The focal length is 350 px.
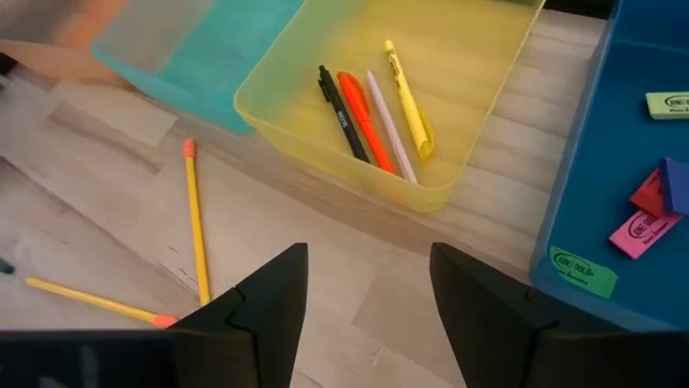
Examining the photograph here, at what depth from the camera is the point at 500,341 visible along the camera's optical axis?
70mm

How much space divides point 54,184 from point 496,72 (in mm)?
476

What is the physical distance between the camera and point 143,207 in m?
0.343

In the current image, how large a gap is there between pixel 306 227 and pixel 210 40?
11.11 inches

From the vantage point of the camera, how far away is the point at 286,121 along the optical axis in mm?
341

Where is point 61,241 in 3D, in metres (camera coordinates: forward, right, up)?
(0.347, -0.283, -0.047)

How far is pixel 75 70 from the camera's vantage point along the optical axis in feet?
1.510

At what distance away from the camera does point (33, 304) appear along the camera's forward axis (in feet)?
1.066

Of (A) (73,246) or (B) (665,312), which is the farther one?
(A) (73,246)

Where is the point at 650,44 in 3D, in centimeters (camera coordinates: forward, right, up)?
(29.5, 26.2, 12.8)

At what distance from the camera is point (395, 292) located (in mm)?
261

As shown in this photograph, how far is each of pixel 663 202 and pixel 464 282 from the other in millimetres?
237

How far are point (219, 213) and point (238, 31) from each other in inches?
9.25

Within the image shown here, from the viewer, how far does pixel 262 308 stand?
63mm

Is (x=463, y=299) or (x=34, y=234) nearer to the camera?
(x=463, y=299)

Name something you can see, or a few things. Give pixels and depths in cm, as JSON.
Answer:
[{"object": "wooden desk", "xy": [97, 204], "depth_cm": 35.7}, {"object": "yellow bin", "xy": [474, 65], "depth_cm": 32.7}]

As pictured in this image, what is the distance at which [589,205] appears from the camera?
0.255 m

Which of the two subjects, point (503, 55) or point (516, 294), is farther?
point (503, 55)
